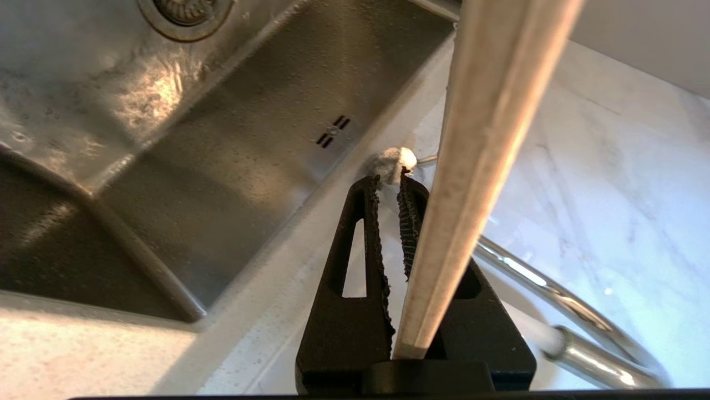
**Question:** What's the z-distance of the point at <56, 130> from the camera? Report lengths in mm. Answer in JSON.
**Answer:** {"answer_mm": 328}

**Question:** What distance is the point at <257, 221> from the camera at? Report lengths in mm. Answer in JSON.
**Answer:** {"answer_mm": 382}

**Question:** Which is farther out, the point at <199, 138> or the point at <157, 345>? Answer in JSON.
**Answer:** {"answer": "point at <199, 138>"}

